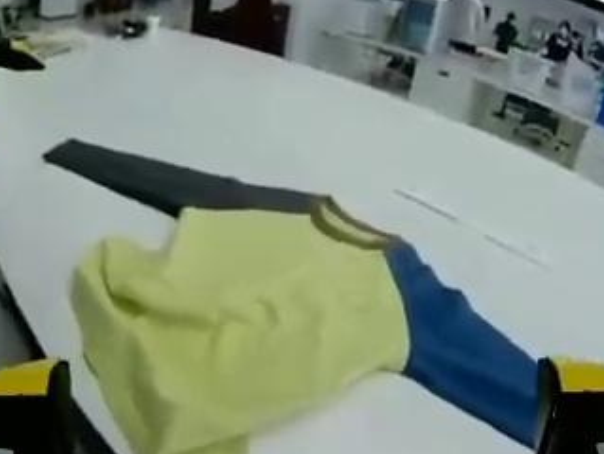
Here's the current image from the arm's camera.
how far is the surface at <559, 135> from the surface at <233, 224> in real life
a: 476.8 centimeters
b: 104.4 centimeters
c: 223.1 centimeters
a
how far away is the surface at <313, 8> from the surface at <213, 260>
a: 165.1 centimeters
b: 522.7 centimeters
c: 293.7 centimeters
c
Guess how far the surface at <233, 224> is from the lens.
a: 175.5 centimeters
b: 51.8 centimeters
c: 95.3 centimeters
d: 28.1 centimeters
b
Check if the surface at <213, 260> is closer to camera than the surface at <313, 8>.
a: No
b: Yes
b
Estimate depth: the surface at <248, 411>.
a: 30.3 centimeters
b: 17.0 centimeters
a
How far off is the surface at <527, 148> from whoever took this picture?
a: 2074.8 centimeters
b: 376.8 centimeters
c: 665.3 centimeters
d: 1174.9 centimeters
b
